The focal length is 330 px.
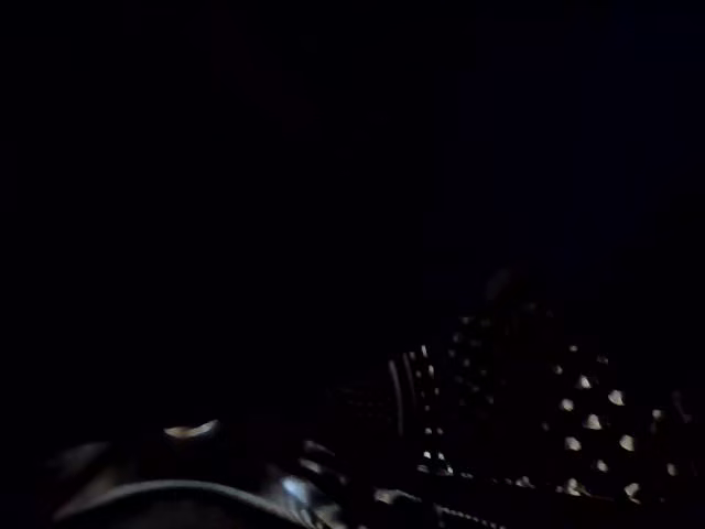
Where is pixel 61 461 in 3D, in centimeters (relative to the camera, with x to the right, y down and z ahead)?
(-8.7, 5.4, 9.6)

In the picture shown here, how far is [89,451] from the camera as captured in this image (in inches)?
4.21

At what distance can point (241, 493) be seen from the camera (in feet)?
0.310

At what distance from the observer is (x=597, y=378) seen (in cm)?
6.9

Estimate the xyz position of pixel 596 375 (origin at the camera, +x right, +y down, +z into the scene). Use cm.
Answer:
(4.9, 2.1, 6.9)

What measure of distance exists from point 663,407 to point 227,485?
0.110 metres

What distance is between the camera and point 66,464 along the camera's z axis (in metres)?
0.098

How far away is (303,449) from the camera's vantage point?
3.79 inches

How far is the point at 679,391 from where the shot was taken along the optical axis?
0.067m

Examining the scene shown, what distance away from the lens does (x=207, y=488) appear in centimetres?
9.0

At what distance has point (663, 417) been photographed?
0.066 m

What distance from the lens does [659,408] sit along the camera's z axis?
2.62 inches

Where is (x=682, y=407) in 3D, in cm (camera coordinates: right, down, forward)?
(6.5, 2.7, 6.7)
